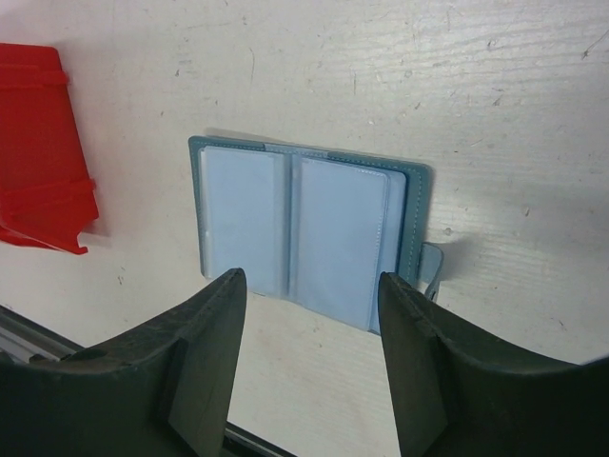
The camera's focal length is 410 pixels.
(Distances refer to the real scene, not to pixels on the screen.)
[request] how far is it pixel <389, 427> to pixel <540, 73>
[reply] approximately 0.224 m
[request] please estimate depth for pixel <393, 154>
[reply] approximately 0.214 m
[request] Check which of pixel <0, 295> and pixel <314, 376> is farther from the camera.
[reply] pixel <0, 295>
[request] Where along the depth axis is pixel <389, 427>, counting from the camera?
[reply] approximately 0.268 m
[request] When you look at this photo, can you tell me which of the two, pixel <540, 73> or pixel <33, 120>, is positioned farther away from the camera that took it?
[reply] pixel <33, 120>
[request] In this photo, does pixel <131, 35> lie less than 0.46 m from the point the shot was taken from? Reply YES or NO.
[reply] YES
